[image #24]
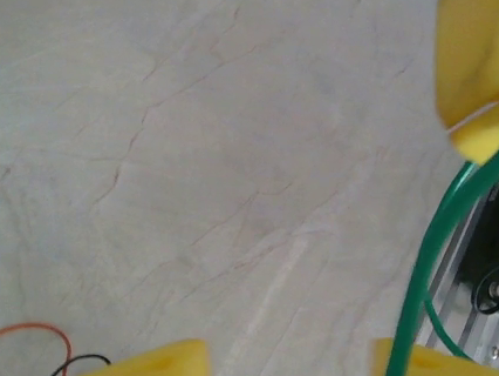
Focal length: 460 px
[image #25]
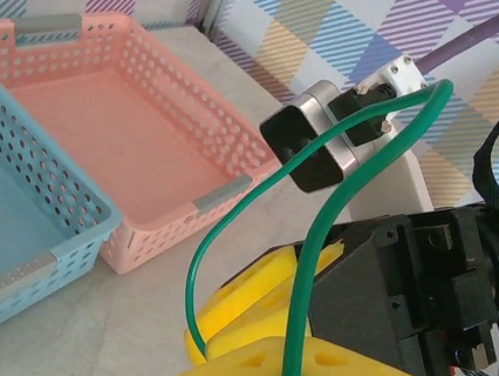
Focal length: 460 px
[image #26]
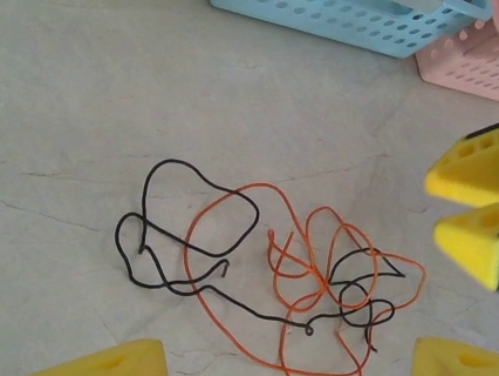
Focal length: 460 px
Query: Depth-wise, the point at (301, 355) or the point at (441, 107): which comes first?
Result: the point at (301, 355)
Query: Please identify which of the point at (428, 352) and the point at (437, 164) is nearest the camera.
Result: the point at (428, 352)
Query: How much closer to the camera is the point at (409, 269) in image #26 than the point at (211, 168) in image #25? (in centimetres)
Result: 25.3 centimetres
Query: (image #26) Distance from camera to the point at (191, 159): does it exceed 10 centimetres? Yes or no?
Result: yes
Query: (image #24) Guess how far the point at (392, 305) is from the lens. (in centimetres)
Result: 33.5 centimetres
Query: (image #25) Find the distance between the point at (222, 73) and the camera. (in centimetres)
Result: 75.5 centimetres
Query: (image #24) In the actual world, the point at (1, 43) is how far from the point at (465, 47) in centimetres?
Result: 25.4 centimetres
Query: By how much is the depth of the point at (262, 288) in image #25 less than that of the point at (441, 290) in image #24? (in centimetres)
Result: 16.3 centimetres
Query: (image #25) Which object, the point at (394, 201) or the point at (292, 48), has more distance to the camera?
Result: the point at (292, 48)
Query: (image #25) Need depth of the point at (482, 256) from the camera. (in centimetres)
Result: 16.0 centimetres
